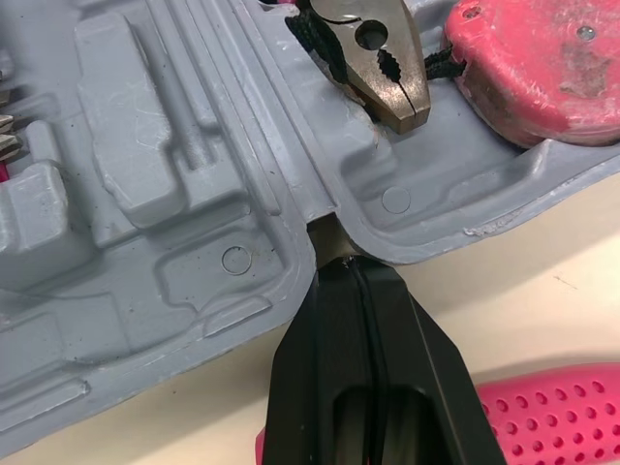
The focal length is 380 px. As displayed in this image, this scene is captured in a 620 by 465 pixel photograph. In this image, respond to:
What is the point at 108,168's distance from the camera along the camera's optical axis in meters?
0.098

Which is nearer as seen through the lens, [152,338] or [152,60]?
[152,338]

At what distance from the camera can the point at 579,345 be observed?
4.26 inches

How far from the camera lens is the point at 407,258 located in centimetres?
8.7

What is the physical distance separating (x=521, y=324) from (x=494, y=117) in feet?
0.198

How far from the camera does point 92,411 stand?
0.078 meters

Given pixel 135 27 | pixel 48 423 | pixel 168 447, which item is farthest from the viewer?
pixel 135 27

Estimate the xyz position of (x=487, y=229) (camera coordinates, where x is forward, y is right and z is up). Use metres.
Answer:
(0.090, 0.042, 0.001)

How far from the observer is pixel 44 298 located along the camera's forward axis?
100 mm

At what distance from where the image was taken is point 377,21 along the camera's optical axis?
103 mm

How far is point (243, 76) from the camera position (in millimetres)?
101

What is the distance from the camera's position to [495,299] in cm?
11.0

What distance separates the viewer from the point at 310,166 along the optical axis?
0.093m

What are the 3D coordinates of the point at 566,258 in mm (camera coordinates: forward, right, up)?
(112, 76, -7)

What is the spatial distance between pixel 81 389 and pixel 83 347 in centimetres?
2.2

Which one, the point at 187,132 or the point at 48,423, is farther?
the point at 187,132

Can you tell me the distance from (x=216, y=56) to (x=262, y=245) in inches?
2.14

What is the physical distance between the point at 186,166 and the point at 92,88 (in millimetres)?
37

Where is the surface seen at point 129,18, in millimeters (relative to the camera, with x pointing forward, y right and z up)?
(124, -60, 71)

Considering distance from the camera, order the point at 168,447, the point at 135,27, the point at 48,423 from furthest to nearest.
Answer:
the point at 135,27 > the point at 168,447 > the point at 48,423

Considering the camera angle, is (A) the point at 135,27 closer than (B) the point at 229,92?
No

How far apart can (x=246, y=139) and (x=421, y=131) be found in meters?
0.052

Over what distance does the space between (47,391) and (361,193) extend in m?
0.087
